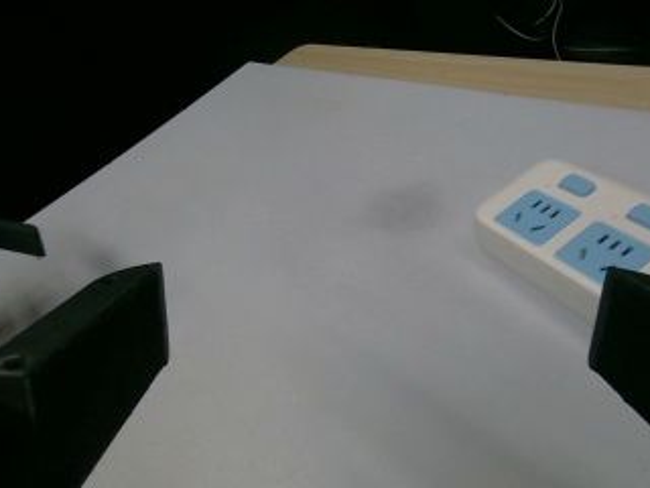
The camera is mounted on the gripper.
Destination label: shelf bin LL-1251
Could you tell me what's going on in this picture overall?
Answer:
A white power strip with blue socket panels sits on the right side of a pale, mostly empty tabletop. Dark gripper fingers reach in from both sides, and a light wooden edge shows behind the tabletop. The background is nearly black, with a few thin pale cords at the top right.
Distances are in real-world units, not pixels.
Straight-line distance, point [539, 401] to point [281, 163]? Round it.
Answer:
30 centimetres.
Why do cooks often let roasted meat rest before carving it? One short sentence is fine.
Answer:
Resting helps the meat keep its juices when it is cut.
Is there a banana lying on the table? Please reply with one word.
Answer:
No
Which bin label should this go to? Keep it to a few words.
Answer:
Bin LL-1251
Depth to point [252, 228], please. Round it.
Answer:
37 centimetres.
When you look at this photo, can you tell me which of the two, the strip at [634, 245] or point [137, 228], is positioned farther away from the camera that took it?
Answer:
Point [137, 228].
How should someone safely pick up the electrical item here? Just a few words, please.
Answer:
Unplug it, grip the sides, keep it dry
